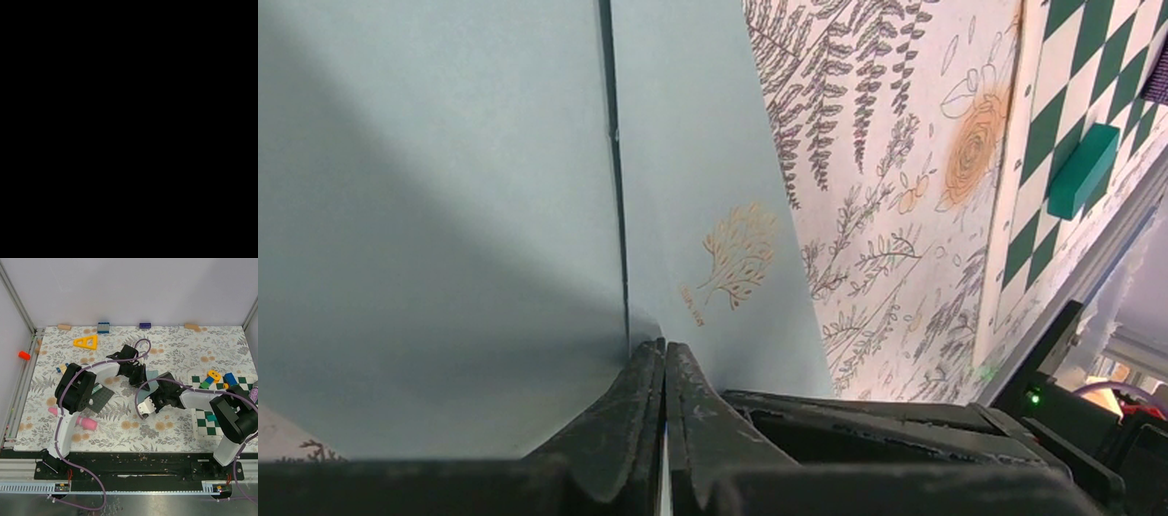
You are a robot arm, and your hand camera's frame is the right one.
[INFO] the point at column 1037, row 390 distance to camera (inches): 18.8
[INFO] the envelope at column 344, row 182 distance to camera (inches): 3.4
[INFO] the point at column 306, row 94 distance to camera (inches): 3.1
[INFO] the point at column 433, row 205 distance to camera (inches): 3.8
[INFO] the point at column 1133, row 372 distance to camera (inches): 30.6
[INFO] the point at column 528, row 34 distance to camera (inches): 3.8
